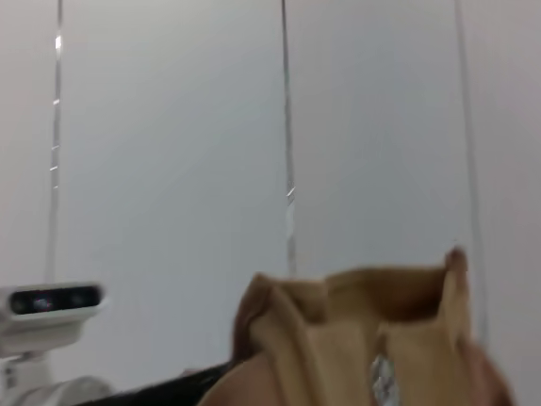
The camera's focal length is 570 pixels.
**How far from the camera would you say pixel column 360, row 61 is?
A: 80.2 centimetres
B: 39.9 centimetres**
A

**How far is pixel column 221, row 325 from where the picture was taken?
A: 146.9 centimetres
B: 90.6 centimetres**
B

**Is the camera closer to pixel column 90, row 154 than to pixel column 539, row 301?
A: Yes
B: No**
B

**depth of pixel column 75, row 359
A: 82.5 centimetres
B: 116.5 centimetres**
A

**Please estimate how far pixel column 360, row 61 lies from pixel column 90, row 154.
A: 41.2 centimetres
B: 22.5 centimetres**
A

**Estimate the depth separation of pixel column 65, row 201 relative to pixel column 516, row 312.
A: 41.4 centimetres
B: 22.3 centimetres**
B

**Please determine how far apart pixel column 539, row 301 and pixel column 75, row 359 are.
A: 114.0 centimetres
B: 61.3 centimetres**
B

